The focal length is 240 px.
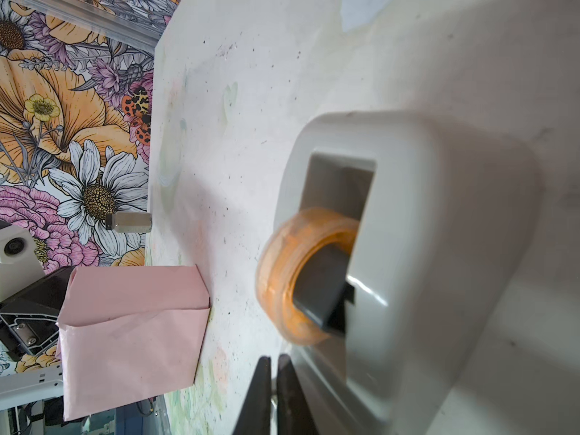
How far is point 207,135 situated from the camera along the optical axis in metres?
0.30

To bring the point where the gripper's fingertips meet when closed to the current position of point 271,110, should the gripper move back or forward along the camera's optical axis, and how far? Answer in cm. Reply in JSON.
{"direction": "forward", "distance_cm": 9.2}

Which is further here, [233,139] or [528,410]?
[233,139]

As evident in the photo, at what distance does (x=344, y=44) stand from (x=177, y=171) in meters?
0.37

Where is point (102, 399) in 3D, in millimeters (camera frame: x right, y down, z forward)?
(-203, 184, 239)

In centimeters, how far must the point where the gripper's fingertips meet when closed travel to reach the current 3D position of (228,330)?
15.8

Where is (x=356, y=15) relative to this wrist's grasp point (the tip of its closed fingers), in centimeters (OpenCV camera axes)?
(3.9, -14.7, 3.5)

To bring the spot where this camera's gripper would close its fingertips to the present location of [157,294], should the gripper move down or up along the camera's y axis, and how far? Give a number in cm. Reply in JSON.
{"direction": "down", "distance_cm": 2.4}

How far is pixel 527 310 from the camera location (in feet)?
0.24

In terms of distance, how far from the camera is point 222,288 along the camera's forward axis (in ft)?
0.81

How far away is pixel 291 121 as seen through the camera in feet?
0.54

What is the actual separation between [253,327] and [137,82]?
807 mm

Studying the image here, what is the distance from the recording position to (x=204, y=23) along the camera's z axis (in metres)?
0.32

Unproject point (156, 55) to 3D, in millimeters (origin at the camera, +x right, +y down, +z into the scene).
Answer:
(-355, -397, 637)

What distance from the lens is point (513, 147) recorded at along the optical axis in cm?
7.5

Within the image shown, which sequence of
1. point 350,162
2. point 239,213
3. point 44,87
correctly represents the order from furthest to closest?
point 44,87 → point 239,213 → point 350,162

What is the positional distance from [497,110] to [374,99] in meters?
0.05

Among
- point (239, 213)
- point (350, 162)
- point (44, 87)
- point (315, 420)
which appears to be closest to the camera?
point (350, 162)

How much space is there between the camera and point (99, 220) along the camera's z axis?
724 millimetres

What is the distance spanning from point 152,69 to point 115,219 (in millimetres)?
441

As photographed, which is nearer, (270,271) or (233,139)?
(270,271)

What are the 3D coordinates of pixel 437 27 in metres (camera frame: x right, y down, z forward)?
(0.053, -0.064, 0.096)

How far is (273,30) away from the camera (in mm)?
185

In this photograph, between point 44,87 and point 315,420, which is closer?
point 315,420

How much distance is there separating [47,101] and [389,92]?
867 mm

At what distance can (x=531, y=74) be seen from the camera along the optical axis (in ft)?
0.25

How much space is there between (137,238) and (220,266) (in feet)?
2.32
